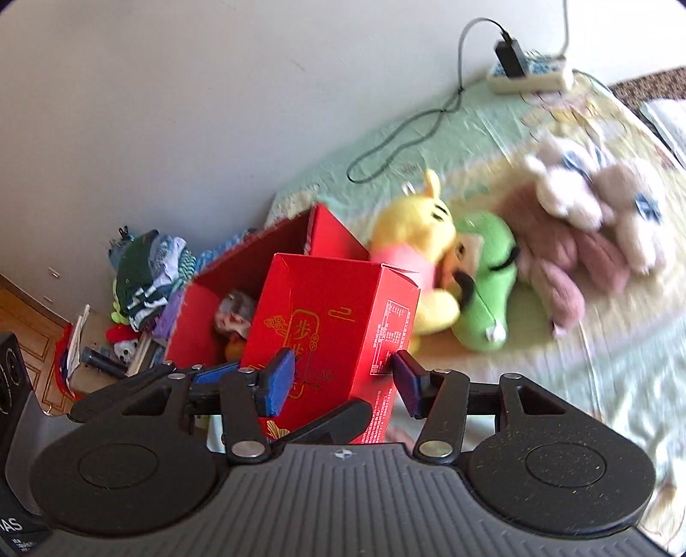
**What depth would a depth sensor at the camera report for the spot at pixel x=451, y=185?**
44.3 cm

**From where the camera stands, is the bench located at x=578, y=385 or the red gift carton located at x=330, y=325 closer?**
The red gift carton

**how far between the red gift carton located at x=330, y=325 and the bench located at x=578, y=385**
23.7 cm

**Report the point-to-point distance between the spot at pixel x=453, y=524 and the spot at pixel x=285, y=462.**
3.3 cm

